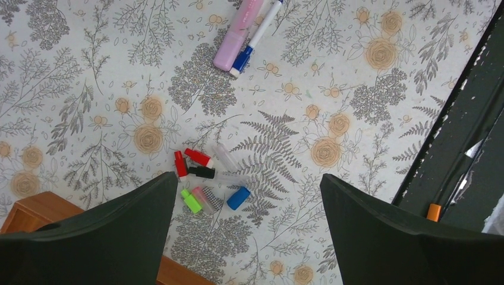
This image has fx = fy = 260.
- So if I just push forward from here, do I pass within 10 mm of the pink highlighter at <236, 34>?
= No.
- how far left or right do the fingers have to go to be in line with the blue-capped pen
Give it in millimeters.
= 10 left
- Is the blue cap at <238, 197> located on the left relative to the gripper in this image?
= Yes.
- At what distance from the camera does the pink highlighter at <236, 34> appear (millimeters)?
= 313
